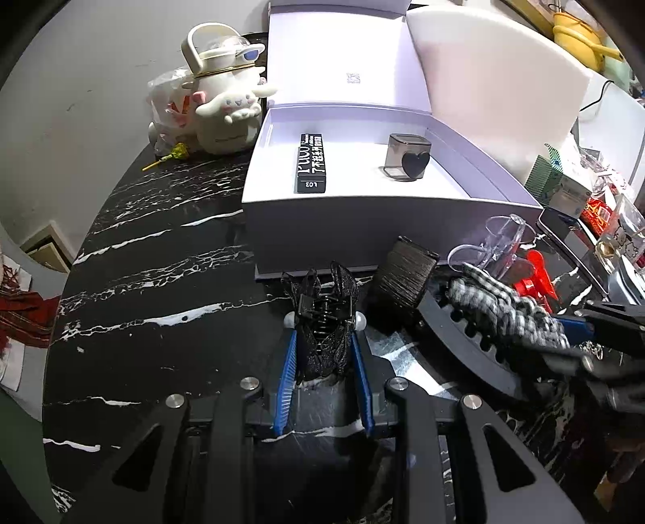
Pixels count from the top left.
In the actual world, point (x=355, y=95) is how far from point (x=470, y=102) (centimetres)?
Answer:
Approximately 15.7 centimetres.
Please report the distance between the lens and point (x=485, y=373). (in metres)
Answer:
About 0.100 metres.
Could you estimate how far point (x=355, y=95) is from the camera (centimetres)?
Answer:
It's 25.6 centimetres away.
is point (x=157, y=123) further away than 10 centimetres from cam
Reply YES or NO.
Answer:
YES.
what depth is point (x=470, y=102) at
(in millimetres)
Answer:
About 225 millimetres from the camera.
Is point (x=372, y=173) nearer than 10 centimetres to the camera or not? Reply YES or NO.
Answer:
NO.
